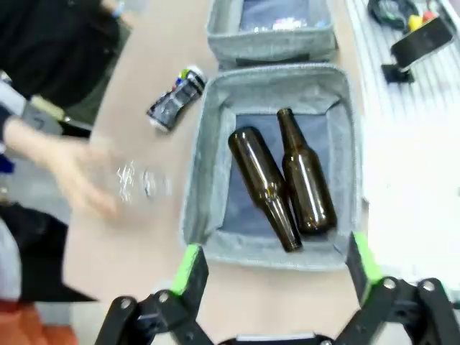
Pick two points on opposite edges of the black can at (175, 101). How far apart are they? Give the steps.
Real span: about 13.1 cm
Edges: (154, 125), (201, 73)
Span in the image = sqrt((201 - 154)^2 + (125 - 73)^2) = 70 px
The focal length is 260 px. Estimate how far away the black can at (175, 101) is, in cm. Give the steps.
Distance = focal length * real span / span in the image = 260 * 13.1 / 70 = 48.7 cm
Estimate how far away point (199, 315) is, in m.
0.370
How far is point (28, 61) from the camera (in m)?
0.460
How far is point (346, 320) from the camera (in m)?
0.304
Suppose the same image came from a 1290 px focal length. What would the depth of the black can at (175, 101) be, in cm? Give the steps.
Distance = focal length * real span / span in the image = 1290 * 13.1 / 70 = 241.4 cm
